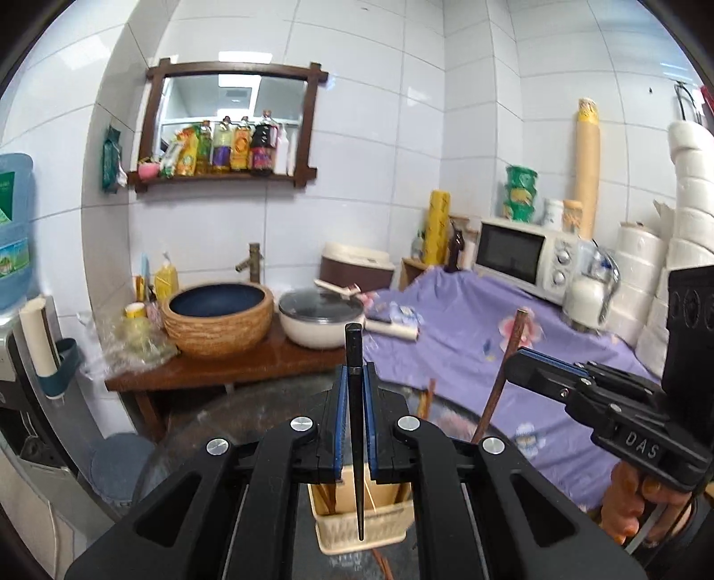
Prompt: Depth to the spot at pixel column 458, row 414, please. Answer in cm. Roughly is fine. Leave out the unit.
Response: 61

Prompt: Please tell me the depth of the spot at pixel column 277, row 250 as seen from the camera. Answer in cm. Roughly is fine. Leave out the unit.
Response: 111

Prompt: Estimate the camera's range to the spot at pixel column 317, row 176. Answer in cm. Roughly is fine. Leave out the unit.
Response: 107

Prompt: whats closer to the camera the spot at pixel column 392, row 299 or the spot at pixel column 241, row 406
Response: spot at pixel column 241, row 406

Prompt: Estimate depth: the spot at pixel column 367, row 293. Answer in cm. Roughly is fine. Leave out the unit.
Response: 105

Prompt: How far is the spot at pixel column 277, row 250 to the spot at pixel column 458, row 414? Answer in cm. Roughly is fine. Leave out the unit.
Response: 92

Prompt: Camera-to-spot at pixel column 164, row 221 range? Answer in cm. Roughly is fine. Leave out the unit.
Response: 85

